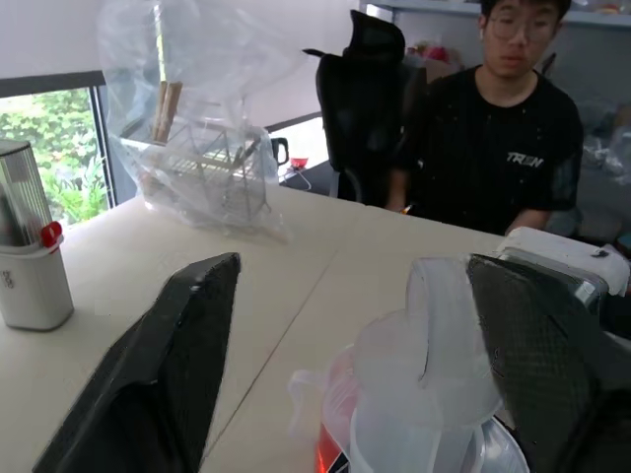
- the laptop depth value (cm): not in the image
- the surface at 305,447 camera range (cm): 31.7
